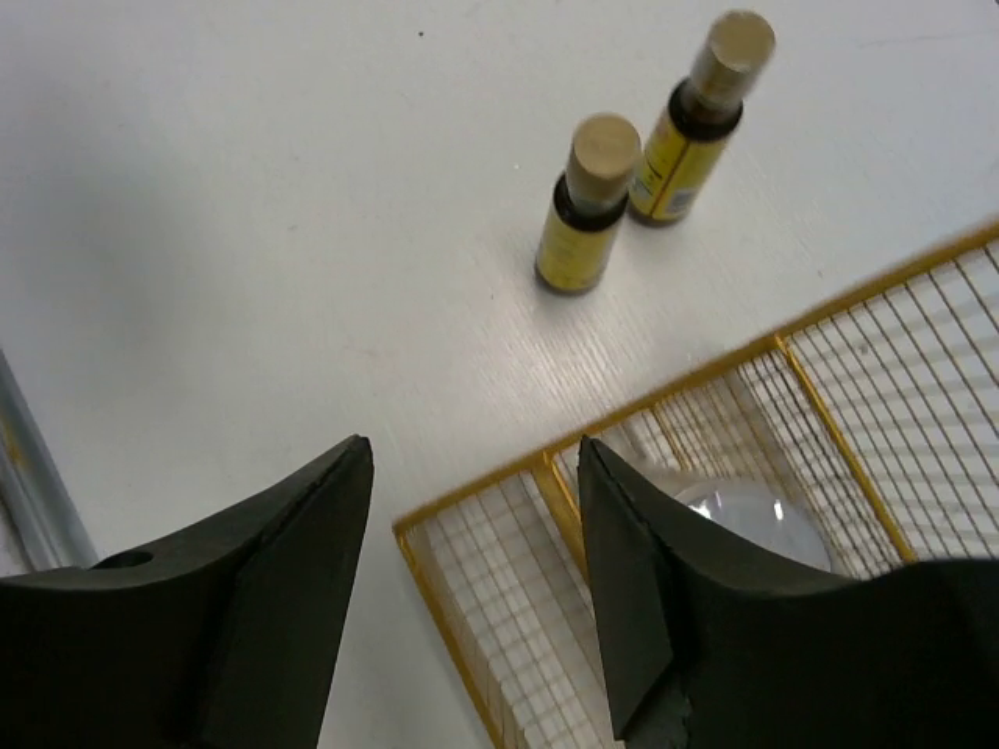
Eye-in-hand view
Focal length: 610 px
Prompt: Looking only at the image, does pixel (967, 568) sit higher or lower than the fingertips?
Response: Pixel (967, 568) is lower in the image.

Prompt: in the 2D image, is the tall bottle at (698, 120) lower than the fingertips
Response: Nope.

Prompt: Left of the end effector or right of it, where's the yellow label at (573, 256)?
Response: Should be right.

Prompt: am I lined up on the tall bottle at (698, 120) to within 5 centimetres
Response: nope

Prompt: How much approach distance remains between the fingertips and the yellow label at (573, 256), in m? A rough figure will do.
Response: It's 0.18 metres.

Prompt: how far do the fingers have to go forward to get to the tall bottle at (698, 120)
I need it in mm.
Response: 199 millimetres forward.

